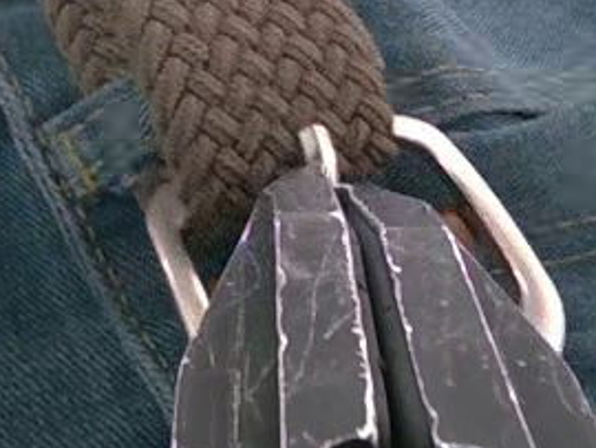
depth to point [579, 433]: 0.063 metres
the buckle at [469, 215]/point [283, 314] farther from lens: the buckle at [469, 215]
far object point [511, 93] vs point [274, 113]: point [511, 93]
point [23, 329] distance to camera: 0.127 metres
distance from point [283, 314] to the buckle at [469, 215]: 0.058 metres
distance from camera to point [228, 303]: 0.071 metres
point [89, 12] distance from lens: 0.117 metres
